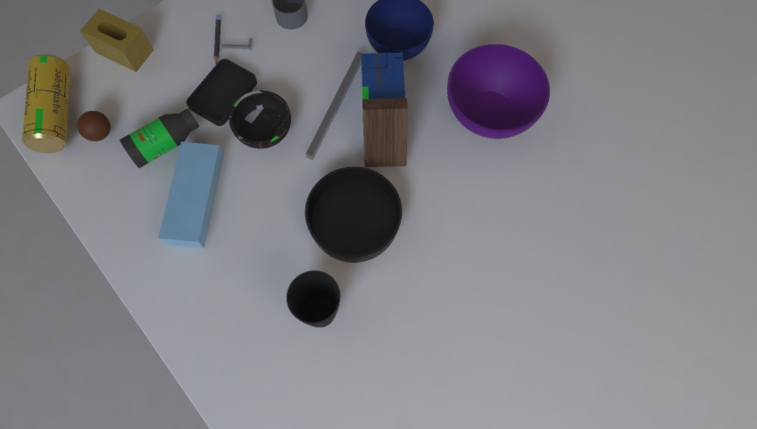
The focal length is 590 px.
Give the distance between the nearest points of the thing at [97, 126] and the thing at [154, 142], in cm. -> 2.9
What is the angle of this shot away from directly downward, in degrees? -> 20
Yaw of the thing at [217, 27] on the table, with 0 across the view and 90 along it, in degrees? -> 87
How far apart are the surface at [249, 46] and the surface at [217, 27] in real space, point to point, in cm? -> 6.1
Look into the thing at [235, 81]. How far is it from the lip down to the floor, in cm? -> 0.9
